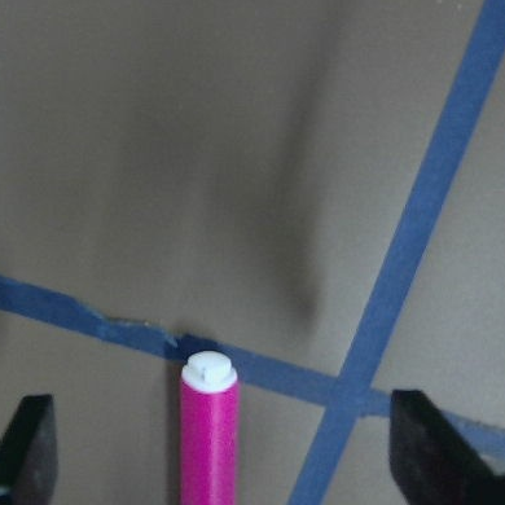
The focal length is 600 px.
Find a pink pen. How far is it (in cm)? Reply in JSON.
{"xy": [209, 434], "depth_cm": 16.6}
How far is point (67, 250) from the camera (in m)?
0.169
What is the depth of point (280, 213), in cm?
16.7
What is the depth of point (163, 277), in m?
0.170
